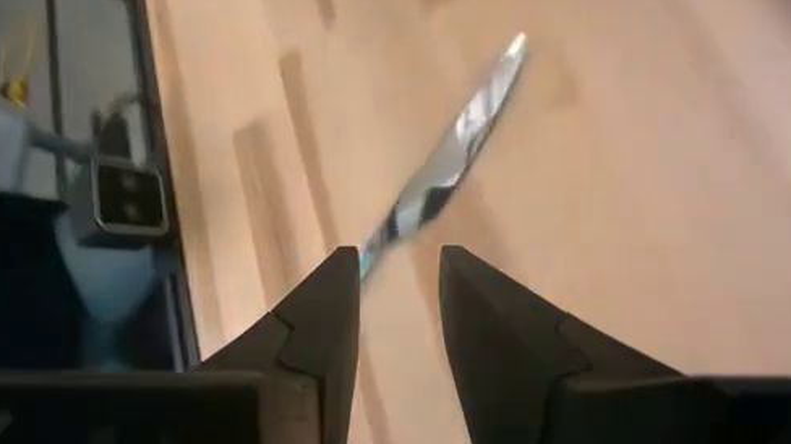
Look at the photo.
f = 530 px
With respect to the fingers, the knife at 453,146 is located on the right.
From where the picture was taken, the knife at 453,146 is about 23 cm away.
